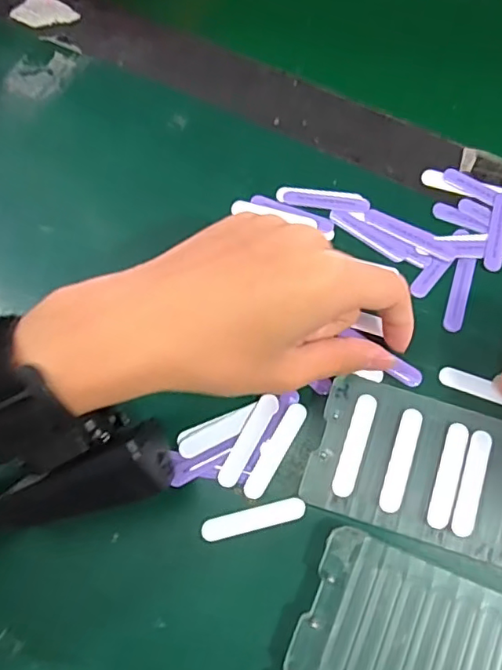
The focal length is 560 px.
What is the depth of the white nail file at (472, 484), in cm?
27.3
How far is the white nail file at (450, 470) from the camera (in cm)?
27.4
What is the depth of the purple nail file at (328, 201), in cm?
33.2
